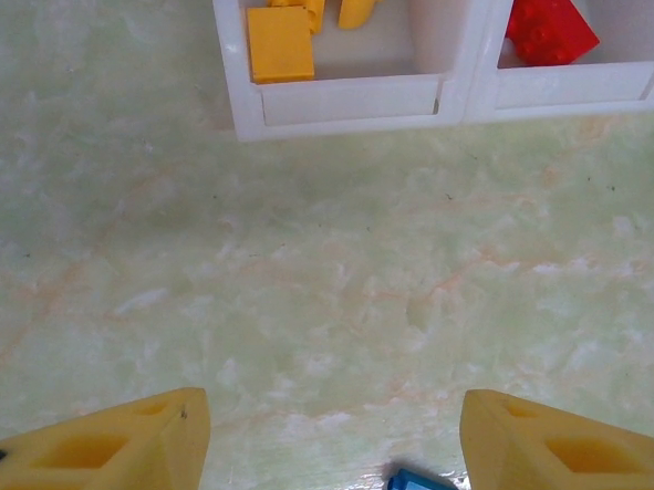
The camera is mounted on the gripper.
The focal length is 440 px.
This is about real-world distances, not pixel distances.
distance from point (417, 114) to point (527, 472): 19.4 centimeters.
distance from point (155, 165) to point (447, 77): 16.5 centimeters.
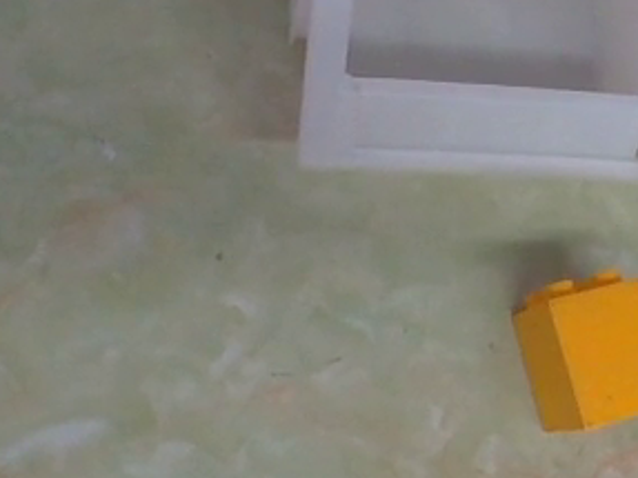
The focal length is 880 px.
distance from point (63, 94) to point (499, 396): 16.5 centimeters.
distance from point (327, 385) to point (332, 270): 3.6 centimeters.
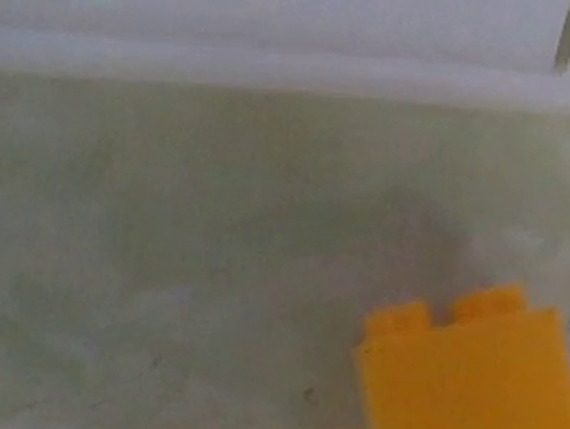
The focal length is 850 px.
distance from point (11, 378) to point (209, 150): 5.4 centimeters.
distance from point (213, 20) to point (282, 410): 7.0 centimeters.
